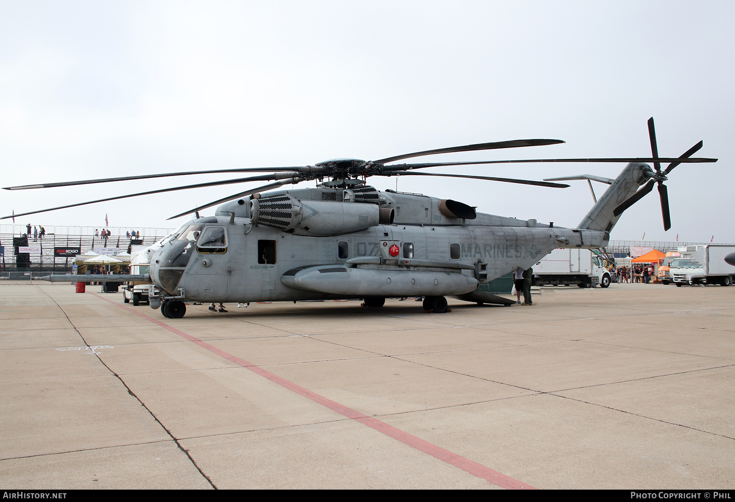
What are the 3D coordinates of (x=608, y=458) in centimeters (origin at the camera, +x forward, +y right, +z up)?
(367, 171, -147)

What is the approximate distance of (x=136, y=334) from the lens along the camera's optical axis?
1025 cm

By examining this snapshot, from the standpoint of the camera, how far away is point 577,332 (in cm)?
1048

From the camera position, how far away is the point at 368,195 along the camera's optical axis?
15.2 metres

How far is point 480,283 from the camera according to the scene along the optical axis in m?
17.1

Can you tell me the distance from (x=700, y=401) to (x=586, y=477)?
107 inches

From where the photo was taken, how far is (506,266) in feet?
58.0

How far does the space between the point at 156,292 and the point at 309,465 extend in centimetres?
1194

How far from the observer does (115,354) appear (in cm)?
791

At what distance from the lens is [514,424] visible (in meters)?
4.45

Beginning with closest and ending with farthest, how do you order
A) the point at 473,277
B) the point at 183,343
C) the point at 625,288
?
the point at 183,343, the point at 473,277, the point at 625,288

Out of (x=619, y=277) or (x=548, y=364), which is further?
(x=619, y=277)

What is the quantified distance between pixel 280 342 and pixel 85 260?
47237 millimetres

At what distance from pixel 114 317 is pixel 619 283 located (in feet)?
152

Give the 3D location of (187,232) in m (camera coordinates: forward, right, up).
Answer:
(13.55, -4.72, 0.48)

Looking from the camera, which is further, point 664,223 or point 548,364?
point 664,223

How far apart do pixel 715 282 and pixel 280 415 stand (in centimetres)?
4315

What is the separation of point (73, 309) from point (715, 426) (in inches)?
690

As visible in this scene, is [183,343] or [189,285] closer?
[183,343]

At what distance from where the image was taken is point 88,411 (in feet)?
15.7

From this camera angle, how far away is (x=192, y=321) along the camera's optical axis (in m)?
12.8

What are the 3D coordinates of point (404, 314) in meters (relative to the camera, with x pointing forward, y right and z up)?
(15.16, 1.10, -1.87)

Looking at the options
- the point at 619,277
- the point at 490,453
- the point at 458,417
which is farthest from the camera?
the point at 619,277
